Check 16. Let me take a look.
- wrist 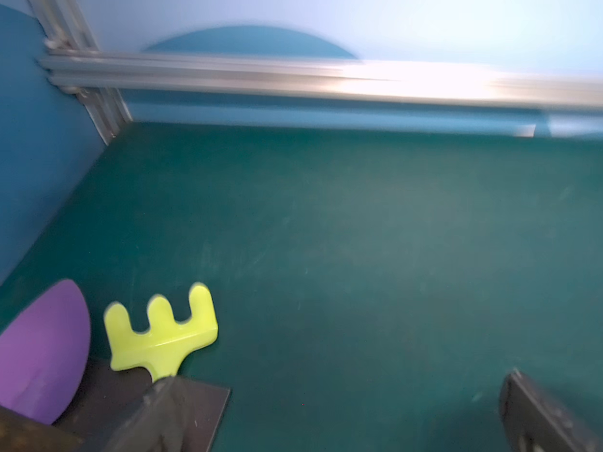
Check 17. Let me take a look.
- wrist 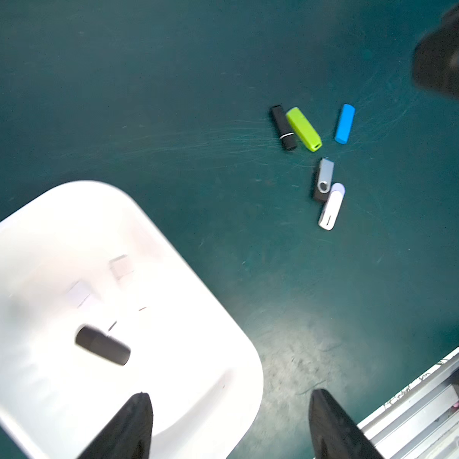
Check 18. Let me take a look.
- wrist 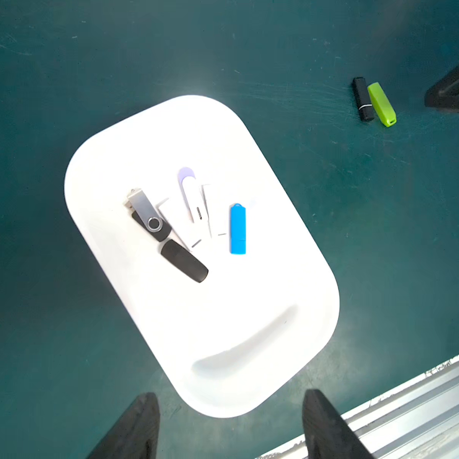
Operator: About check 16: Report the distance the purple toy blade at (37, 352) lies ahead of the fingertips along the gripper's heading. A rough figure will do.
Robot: The purple toy blade at (37, 352) is 92 millimetres ahead.
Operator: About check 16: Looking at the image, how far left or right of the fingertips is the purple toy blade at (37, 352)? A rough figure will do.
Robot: 219 millimetres left, approximately.
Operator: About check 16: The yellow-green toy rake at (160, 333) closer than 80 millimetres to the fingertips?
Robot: no
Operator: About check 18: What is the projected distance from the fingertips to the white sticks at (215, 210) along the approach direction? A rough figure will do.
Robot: 202 millimetres in the pointing direction.
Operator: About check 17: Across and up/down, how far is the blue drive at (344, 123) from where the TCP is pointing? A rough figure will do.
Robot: Translate 149 millimetres right and 63 millimetres up.
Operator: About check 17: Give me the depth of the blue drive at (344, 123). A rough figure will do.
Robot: About 344 millimetres.
